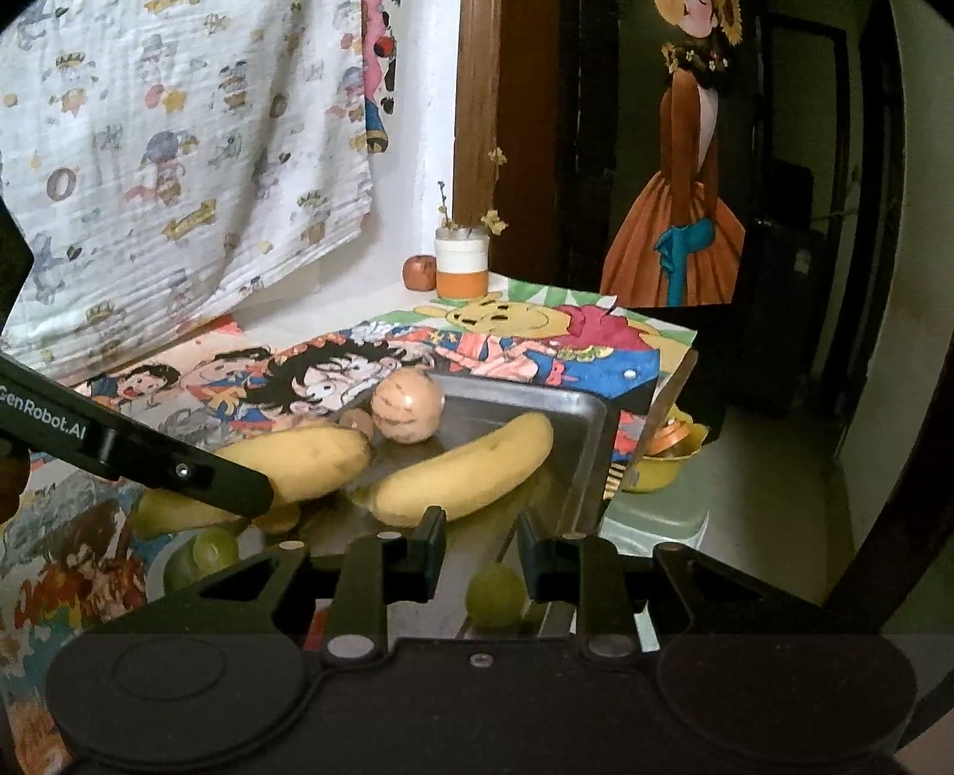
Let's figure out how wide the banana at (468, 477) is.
3.7 cm
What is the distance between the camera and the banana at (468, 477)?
24.2 cm
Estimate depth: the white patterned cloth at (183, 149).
34.6 cm
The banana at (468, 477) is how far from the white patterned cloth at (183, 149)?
46.9 cm
